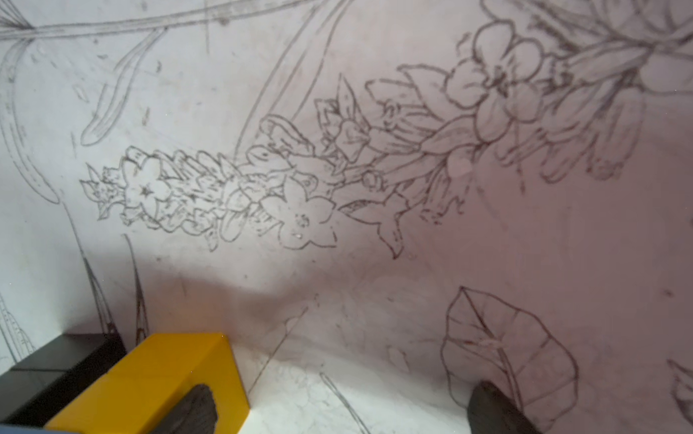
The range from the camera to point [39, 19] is 9.5 centimetres.
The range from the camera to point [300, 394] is 11.4 centimetres.
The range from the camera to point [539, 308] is 8.6 centimetres.
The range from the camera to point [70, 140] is 10.6 centimetres.
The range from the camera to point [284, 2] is 7.9 centimetres.
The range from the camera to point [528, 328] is 8.8 centimetres.
